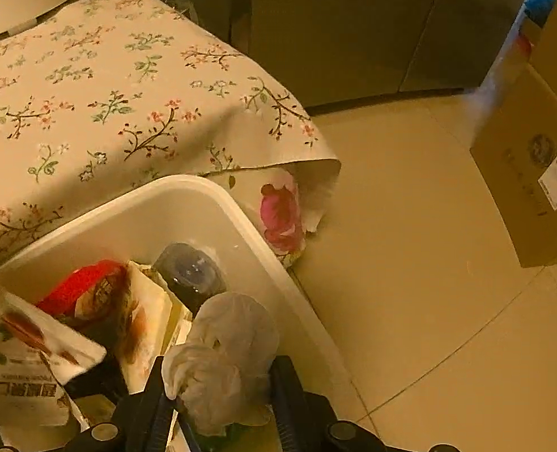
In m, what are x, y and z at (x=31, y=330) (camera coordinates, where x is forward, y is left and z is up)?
(0.185, 0.166, -0.067)

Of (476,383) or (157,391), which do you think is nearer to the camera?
(157,391)

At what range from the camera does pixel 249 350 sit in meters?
0.101

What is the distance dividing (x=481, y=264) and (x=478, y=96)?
2.290 feet

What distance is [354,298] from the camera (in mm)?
528

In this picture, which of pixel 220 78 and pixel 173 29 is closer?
pixel 220 78

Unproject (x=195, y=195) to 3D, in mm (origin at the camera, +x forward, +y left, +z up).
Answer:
(269, 65, 25)

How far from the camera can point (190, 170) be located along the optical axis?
0.893 ft

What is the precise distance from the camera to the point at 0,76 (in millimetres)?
257

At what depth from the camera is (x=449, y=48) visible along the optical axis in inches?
28.13

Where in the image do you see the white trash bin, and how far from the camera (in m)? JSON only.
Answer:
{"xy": [255, 257], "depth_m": 0.245}

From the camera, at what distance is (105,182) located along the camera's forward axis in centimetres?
22.2

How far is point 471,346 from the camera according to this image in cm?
51.7

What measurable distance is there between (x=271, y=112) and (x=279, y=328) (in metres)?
0.169

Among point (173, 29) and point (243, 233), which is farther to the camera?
point (173, 29)

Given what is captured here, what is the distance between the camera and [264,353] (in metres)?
0.103

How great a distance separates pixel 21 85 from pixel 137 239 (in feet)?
0.641

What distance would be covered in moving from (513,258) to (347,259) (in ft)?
1.353
